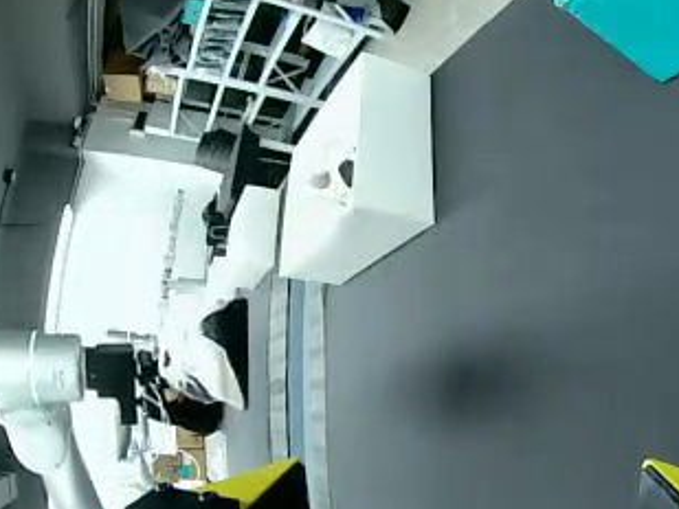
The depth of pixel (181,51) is 143.4 in.
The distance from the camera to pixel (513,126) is 22.1 in.
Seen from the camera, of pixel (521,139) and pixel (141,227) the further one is pixel (141,227).
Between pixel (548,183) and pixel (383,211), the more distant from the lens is pixel (383,211).
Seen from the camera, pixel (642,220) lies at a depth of 14.1 in.
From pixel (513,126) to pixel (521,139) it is 1.2 in.
